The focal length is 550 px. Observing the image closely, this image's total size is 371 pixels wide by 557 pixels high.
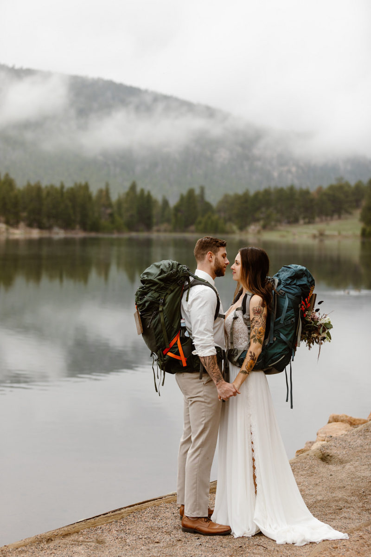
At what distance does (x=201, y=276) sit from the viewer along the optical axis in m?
4.21

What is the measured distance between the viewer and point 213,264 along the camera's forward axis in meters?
4.27

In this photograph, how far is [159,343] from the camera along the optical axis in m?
4.07

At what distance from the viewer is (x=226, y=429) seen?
423 cm

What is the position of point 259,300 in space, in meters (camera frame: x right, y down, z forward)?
(0.54, 0.16, 4.04)

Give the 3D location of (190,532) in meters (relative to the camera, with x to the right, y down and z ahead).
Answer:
(0.04, 1.96, 4.23)

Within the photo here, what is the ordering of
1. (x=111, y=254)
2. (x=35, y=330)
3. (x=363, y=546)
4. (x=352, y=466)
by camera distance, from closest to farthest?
1. (x=363, y=546)
2. (x=352, y=466)
3. (x=35, y=330)
4. (x=111, y=254)

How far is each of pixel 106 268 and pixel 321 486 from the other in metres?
33.6

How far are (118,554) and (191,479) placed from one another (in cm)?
72

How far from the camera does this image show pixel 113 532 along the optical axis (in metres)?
4.44

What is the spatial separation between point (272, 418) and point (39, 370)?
908 cm

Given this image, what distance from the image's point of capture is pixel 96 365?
42.3ft

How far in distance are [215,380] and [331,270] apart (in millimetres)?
37410

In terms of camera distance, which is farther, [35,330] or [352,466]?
[35,330]

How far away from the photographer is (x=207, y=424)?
406 cm

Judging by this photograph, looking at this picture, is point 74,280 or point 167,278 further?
point 74,280

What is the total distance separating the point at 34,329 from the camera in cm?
1756

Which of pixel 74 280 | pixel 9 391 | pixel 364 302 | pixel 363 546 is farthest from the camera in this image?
pixel 74 280

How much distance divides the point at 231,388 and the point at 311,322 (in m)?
0.88

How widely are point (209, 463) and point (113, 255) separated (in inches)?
1879

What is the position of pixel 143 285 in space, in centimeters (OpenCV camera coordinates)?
(-31, 5, 410)

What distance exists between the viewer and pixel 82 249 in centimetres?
6019

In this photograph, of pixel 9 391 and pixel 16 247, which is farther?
pixel 16 247
